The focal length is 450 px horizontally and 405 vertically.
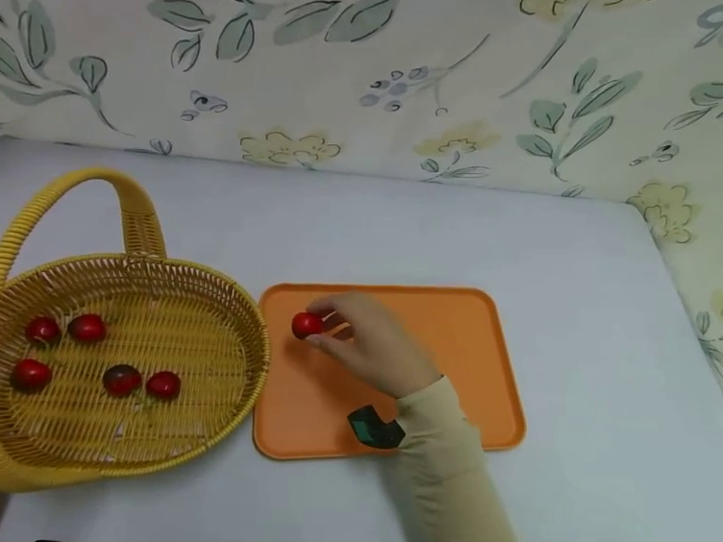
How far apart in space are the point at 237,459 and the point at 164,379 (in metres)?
0.115

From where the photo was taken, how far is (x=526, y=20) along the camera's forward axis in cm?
43.6

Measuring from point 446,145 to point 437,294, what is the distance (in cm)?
22.5

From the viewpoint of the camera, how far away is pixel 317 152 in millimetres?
616

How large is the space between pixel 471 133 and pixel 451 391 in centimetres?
38.1

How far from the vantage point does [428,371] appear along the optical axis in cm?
39.8

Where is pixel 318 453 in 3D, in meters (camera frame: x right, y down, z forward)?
(-0.045, 0.209, 0.463)

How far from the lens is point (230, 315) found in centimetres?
50.9

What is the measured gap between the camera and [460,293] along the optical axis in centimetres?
58.6

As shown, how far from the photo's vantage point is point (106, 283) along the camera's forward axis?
1.589 feet

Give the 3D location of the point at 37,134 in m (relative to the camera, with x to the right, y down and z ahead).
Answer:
(-0.421, -0.197, 0.576)

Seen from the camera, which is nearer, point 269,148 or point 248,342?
point 248,342

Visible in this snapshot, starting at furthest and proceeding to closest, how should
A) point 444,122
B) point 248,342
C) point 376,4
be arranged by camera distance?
point 444,122, point 248,342, point 376,4

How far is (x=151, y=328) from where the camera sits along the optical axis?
0.492m

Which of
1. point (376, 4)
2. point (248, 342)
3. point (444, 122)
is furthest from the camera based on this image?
point (444, 122)

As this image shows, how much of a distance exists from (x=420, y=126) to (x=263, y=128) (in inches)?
7.77

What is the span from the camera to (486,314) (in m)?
0.573

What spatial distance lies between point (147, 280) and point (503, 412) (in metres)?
0.435

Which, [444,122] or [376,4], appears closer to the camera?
[376,4]

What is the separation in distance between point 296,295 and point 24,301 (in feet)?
0.897

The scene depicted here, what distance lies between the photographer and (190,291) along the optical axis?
1.650ft

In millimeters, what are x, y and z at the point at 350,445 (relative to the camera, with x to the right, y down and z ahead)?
(-11, 203, 470)

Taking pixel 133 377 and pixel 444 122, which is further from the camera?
pixel 444 122
